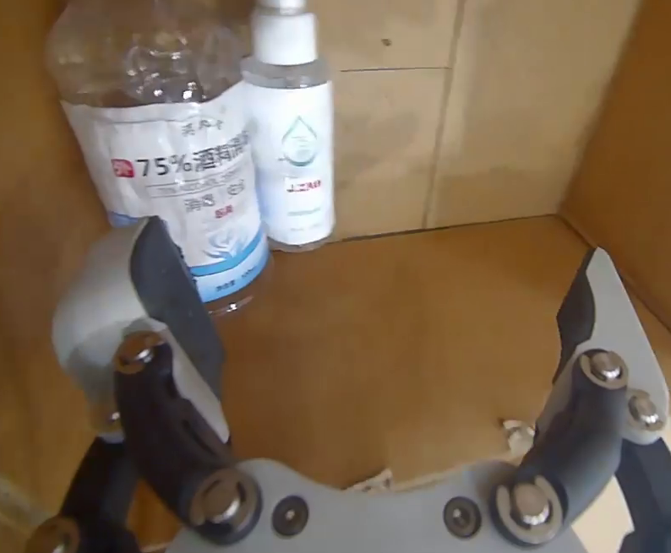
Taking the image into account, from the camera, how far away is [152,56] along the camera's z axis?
13.7 cm

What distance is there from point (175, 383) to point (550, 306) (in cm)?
19.9

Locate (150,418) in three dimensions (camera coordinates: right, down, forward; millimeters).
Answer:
(-32, 24, 75)

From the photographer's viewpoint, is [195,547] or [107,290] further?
[107,290]

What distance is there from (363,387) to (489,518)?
12.8cm

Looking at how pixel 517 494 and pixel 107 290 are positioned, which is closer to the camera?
pixel 517 494

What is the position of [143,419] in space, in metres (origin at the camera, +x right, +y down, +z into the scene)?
(-0.033, 0.024, 0.075)

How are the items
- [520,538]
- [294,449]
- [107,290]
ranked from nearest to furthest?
[520,538] → [107,290] → [294,449]

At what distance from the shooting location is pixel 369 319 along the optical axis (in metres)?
0.212

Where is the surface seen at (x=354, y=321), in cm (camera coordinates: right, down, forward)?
(1.0, 2.3, 21.1)

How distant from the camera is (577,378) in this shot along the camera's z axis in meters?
0.076

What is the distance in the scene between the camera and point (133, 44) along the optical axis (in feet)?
0.441

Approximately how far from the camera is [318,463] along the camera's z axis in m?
0.163

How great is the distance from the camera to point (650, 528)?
65 mm

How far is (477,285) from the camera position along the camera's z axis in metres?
0.228

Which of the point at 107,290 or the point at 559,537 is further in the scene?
the point at 107,290

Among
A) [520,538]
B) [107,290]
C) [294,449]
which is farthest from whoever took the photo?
[294,449]

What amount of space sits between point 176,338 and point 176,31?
0.358ft

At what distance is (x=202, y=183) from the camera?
16.3 cm

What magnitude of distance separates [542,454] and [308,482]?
0.039m

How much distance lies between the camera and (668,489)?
0.067m
